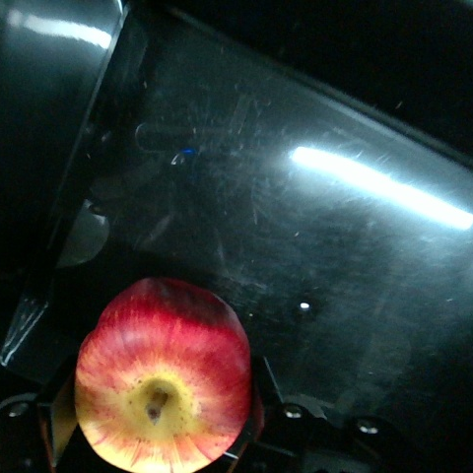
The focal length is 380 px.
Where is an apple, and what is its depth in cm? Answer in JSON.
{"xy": [163, 379], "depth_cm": 12.9}
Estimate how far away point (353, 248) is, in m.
0.206
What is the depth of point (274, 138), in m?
0.193
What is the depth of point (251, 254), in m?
0.209
